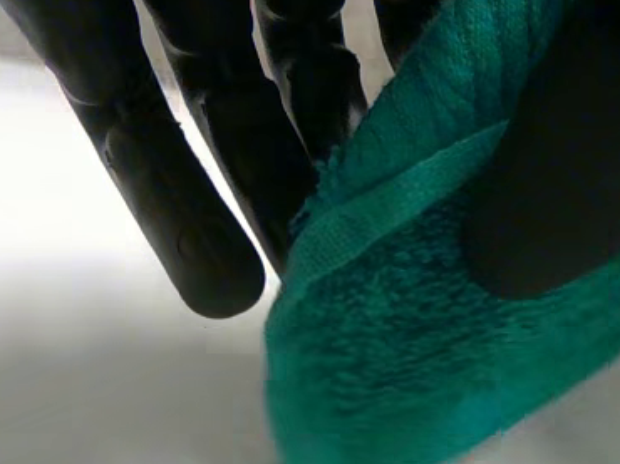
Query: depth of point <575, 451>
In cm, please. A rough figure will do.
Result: 32 cm
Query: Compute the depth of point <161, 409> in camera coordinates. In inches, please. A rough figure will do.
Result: 11 in
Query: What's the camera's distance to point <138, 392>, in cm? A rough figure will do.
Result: 27 cm
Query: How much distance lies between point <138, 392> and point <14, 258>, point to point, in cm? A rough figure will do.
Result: 10 cm
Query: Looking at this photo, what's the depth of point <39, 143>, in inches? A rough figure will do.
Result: 17 in
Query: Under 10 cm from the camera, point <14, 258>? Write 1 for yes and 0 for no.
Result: 0
